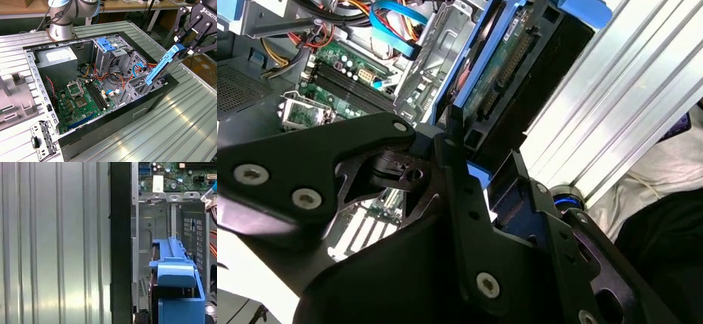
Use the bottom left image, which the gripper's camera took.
which one closer to camera, the disk at <177, 304> or the spot at <80, 306>? Tell me briefly.
Going with the disk at <177, 304>.
What distance is the spot at <104, 231> from the camera at (inches)? Roughly is fine. Answer in a sentence.
The spot at <104, 231> sits about 18 inches away.
Tell me the distance between the spot at <115, 322> and the disk at <177, 304>. In inches, please. Roughly is fine. Tell me briefly.
~7 inches
What distance is the spot at <176, 199> from the camera at (inches)? Roughly is fine. Answer in a sentence.
The camera is 11 inches from the spot at <176, 199>.
If you measured straight from the spot at <167, 207> to the spot at <104, 231> with a ruler, what would you get (inches)? Roughly is fine. Answer in a sentence.
They're about 4 inches apart.
I'd like the distance from the camera to the spot at <115, 322>. In inches, please. Roughly is fine. Tell me briefly.
12 inches from the camera.
What distance is the spot at <88, 200> from the camera at (inches)? Roughly is fine. Answer in a sentence.
It's about 18 inches away.
How far away does the spot at <74, 246> sit from the point where this was shot (inches)? Roughly is fine. Tell me briefly.
Roughly 18 inches.
